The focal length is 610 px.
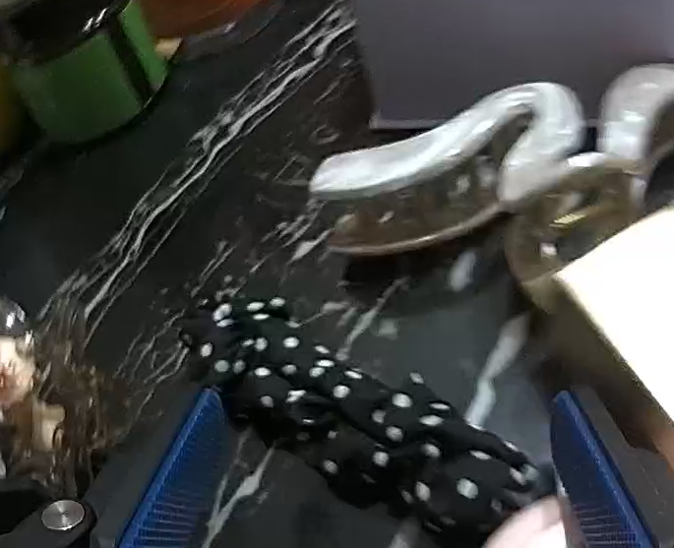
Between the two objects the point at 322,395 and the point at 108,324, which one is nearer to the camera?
the point at 322,395

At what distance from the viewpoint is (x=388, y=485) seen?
12.7 centimetres

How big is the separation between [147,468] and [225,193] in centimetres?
14.6

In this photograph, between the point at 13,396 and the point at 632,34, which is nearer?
the point at 13,396

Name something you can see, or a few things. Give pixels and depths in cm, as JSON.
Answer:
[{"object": "black polka-dot scrunchie", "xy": [361, 415], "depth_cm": 13.0}, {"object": "open lilac box", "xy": [646, 51], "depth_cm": 16.7}]

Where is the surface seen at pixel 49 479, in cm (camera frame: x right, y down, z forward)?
(-7.3, 5.2, 13.4)

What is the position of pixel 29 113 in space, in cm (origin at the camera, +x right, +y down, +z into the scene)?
(-16.6, -8.2, 28.6)

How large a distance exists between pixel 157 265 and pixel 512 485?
0.14 metres

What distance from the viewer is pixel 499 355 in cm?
15.7

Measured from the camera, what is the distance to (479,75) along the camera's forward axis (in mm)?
194

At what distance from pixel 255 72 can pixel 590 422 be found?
0.23 meters

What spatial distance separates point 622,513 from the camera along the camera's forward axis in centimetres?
7.7

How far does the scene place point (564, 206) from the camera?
0.14 meters

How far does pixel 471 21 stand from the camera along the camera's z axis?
17.8 centimetres

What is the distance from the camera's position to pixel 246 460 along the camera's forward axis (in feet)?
0.51

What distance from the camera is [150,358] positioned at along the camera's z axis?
185 mm

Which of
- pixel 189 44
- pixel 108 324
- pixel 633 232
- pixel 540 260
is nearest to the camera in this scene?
pixel 633 232

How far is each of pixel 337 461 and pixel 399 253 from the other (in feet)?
0.25
